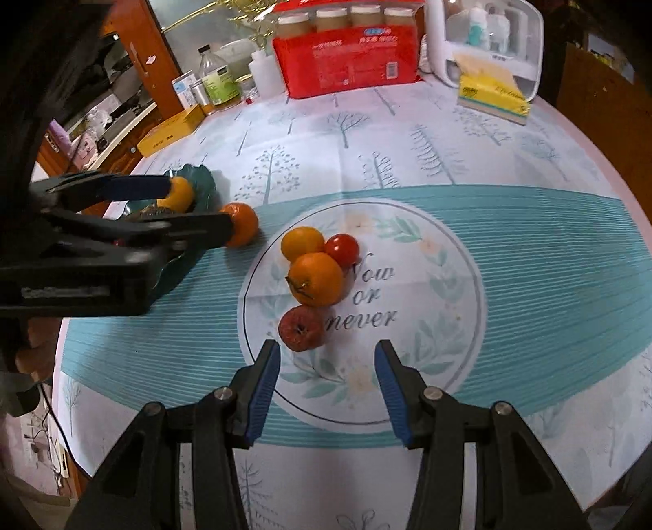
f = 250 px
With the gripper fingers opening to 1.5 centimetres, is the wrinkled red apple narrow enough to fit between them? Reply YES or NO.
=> NO.
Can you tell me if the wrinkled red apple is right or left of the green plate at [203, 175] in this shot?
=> Right.
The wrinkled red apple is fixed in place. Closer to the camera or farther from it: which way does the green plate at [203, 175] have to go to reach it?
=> Closer.
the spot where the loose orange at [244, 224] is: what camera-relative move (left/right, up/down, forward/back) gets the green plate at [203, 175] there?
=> Right: 9.2 centimetres, then down: 9.2 centimetres, then back: 7.3 centimetres.
